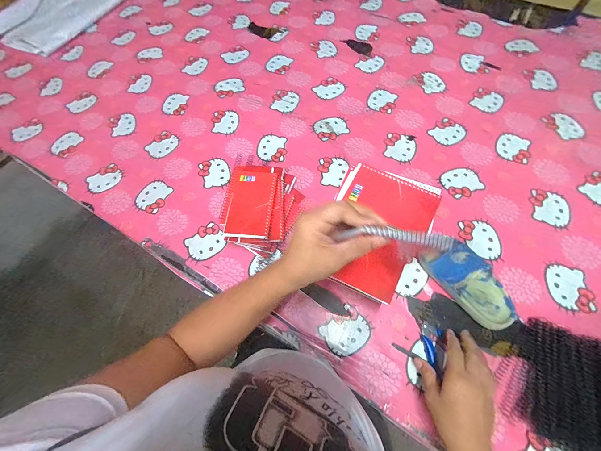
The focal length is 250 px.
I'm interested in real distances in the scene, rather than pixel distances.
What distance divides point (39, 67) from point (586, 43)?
156.8 cm

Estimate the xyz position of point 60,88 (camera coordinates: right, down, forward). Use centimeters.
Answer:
(-70.9, -40.3, 75.0)

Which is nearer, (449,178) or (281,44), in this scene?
(449,178)

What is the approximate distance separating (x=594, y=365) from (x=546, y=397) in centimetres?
8.0

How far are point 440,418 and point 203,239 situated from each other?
1.564 ft

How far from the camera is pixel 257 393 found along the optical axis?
213 mm

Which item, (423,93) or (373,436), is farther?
(423,93)

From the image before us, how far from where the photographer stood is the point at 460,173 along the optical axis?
554 millimetres

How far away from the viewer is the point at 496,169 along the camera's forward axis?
553mm

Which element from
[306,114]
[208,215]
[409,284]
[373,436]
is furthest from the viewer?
[306,114]

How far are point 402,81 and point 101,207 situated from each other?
802 mm

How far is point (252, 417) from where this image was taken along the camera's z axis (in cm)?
19.1

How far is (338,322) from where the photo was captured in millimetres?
443

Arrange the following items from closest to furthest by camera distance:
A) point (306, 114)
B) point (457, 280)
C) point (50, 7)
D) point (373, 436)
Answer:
1. point (373, 436)
2. point (457, 280)
3. point (306, 114)
4. point (50, 7)

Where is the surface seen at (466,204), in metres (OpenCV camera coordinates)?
(0.343, -0.043, 0.525)

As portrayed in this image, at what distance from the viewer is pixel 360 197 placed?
1.270ft

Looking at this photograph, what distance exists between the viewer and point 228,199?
1.584 ft

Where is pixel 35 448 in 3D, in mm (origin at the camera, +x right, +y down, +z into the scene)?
(-153, 128, 146)

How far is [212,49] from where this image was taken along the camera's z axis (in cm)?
78.3

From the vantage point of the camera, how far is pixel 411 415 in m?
0.38

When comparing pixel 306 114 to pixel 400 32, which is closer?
pixel 306 114

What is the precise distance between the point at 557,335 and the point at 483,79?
623 millimetres

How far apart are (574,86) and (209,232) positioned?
0.96m
